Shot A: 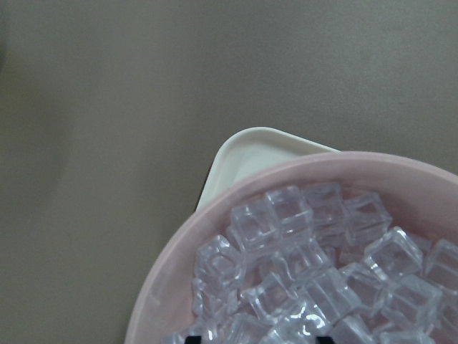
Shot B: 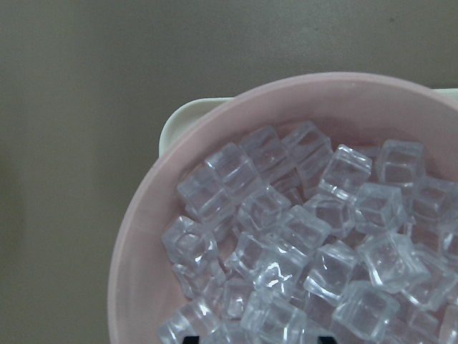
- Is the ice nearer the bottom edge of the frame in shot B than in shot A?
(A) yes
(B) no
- (B) no
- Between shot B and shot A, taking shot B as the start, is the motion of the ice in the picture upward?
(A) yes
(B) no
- (B) no
